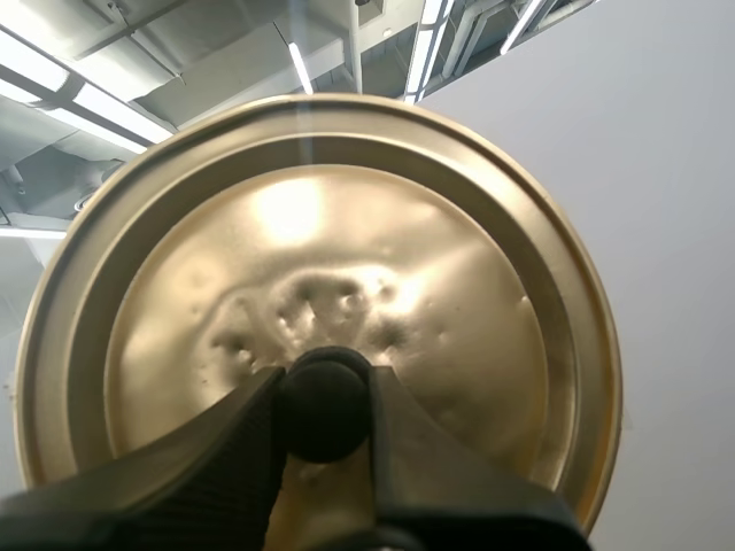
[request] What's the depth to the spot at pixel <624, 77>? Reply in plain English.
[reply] The scene depth at the spot at pixel <624, 77> is 18.5 in.
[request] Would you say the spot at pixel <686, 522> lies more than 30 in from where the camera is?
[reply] Nope.
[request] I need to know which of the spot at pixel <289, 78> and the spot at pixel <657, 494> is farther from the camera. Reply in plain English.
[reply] Comparing the spot at pixel <657, 494> and the spot at pixel <289, 78>, the more distant object is the spot at pixel <289, 78>.
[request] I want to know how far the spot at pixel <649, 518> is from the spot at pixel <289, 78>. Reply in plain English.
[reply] distance from the spot at pixel <649, 518> to the spot at pixel <289, 78> is roughly 133.8 in
